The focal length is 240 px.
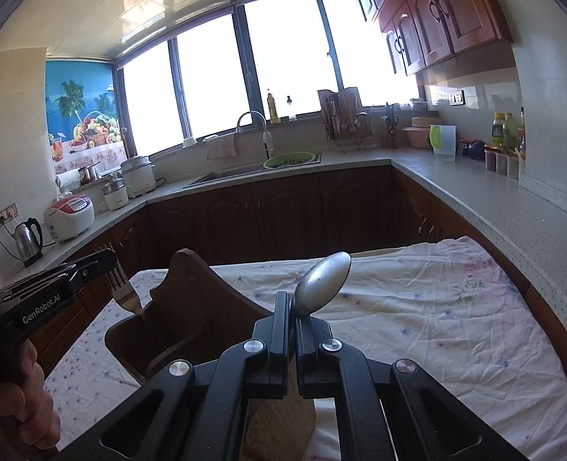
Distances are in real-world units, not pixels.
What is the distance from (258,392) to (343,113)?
1.482 meters

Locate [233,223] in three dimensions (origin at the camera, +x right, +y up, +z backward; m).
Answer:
(-0.276, 0.038, -1.310)

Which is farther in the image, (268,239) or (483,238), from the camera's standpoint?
(268,239)

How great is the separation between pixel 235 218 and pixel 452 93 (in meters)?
1.546

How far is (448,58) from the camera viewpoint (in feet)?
2.027

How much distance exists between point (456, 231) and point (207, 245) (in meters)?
1.277

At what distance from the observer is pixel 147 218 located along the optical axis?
1.350 metres

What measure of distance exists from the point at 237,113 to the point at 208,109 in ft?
0.880

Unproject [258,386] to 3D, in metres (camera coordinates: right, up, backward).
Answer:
(-0.008, -0.050, -0.066)

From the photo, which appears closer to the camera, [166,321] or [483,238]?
[166,321]

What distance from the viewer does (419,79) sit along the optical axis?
1356 millimetres

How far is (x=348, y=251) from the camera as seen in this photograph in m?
1.264

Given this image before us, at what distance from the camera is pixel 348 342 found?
0.856 ft

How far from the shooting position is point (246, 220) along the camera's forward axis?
129.0cm

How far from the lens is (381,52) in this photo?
4.303 feet

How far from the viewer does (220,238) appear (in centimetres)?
136.3

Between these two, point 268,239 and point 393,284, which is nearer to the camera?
point 393,284

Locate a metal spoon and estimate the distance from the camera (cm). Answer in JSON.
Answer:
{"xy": [322, 283], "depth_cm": 10.3}

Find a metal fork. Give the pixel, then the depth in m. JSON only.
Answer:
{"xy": [121, 288], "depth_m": 0.167}
